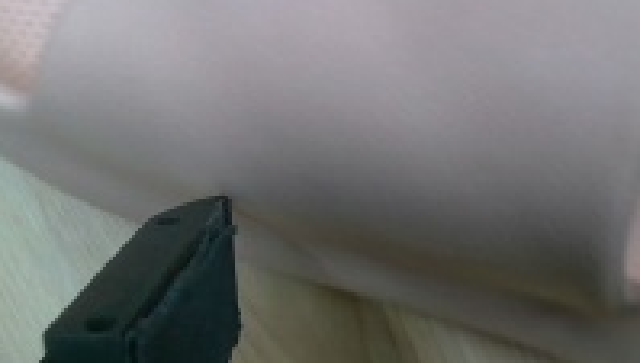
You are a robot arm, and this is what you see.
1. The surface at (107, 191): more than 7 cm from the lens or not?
Yes.
